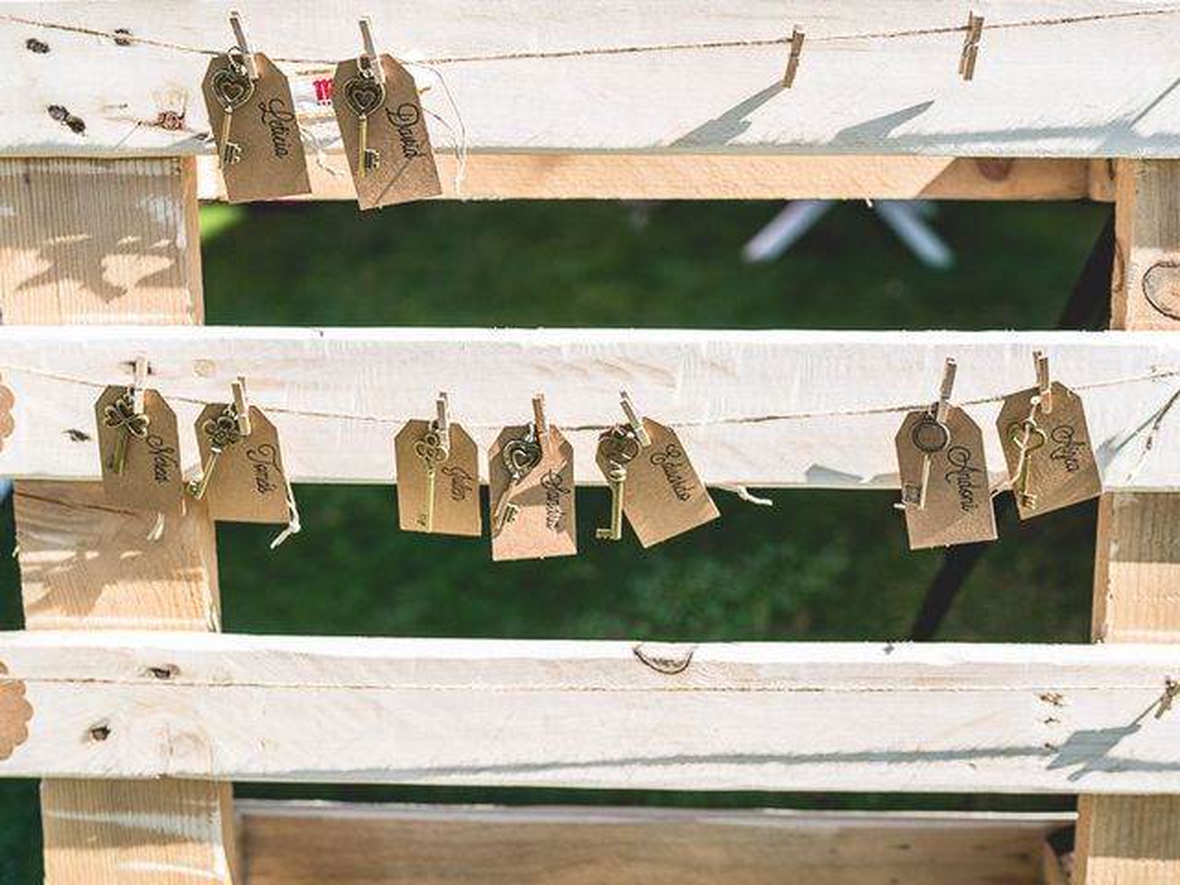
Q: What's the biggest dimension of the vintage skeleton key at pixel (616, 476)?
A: I make the vintage skeleton key at pixel (616, 476) about 0.07 m.
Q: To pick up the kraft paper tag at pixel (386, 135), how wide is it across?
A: Something like 0.05 m.
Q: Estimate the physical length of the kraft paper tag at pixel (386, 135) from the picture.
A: My estimate is 0.09 m.
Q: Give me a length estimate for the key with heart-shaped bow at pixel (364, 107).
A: It measures roughly 0.06 m.
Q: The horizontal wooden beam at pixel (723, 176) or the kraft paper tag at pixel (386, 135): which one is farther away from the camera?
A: The horizontal wooden beam is further away.
